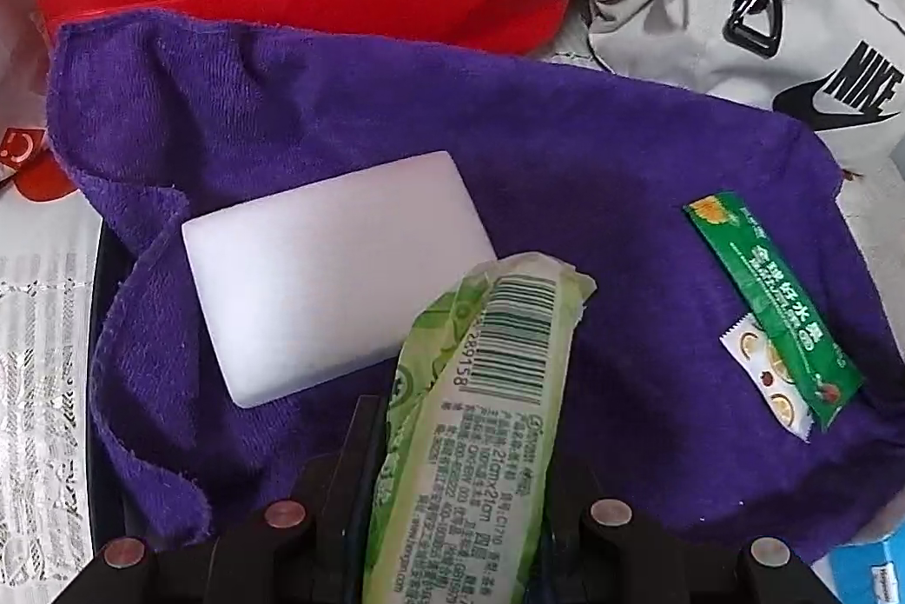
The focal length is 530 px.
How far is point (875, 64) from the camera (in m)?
0.23
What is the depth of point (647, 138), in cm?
23.4
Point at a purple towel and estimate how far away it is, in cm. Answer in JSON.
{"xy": [367, 125], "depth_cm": 19.4}
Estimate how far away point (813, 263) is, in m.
0.24
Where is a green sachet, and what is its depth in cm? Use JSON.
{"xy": [771, 308], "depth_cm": 21.5}
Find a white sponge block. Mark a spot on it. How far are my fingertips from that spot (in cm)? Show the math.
Where the fingertips would meet: pixel (443, 416), depth ~ 13.1 cm
White sponge block: pixel (336, 272), depth ~ 13.4 cm
Forward = object depth - fingertip depth = 13.4 - 13.1 = 0.3 cm
Right of the fingertips ~ -2.7 cm
Down from the fingertips ~ -3.6 cm
Distance = sqrt(forward**2 + right**2 + down**2) = sqrt(0.3**2 + (-2.7)**2 + (-3.6)**2) = 4.5 cm
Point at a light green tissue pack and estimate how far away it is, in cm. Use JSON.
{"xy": [478, 455], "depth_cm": 8.3}
